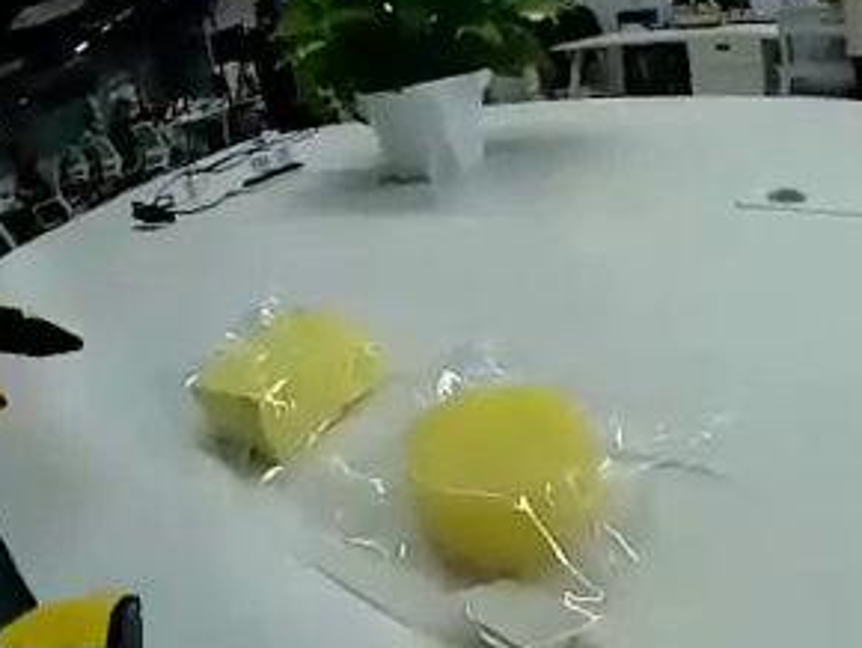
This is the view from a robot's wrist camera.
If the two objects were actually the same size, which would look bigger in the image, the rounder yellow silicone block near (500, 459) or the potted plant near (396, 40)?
the rounder yellow silicone block
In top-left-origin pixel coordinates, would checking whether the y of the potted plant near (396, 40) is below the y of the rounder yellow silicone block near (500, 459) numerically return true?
yes
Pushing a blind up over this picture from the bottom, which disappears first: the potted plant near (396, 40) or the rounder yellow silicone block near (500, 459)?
the rounder yellow silicone block
